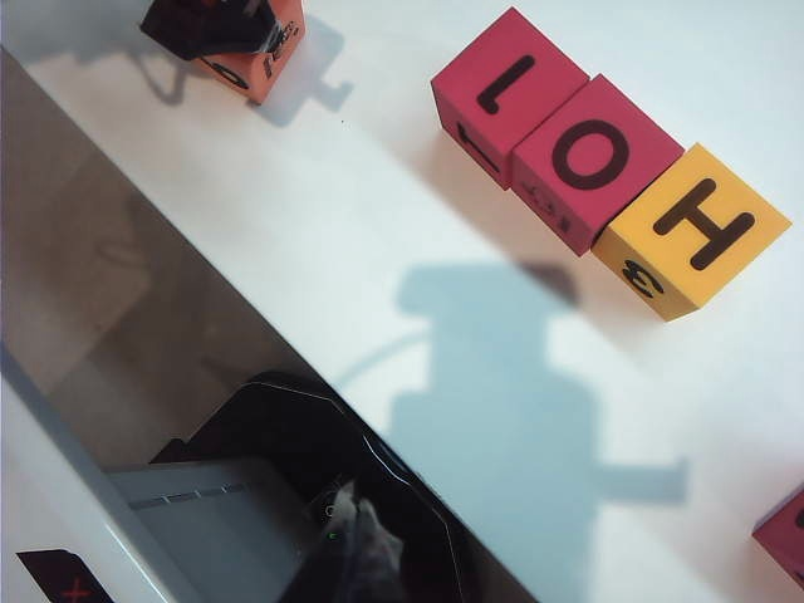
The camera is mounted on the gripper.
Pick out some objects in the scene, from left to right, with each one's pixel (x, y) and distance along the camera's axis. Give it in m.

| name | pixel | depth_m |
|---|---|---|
| red letter block | [511, 78] | 0.253 |
| red letter block | [597, 152] | 0.242 |
| yellow letter block | [697, 225] | 0.231 |

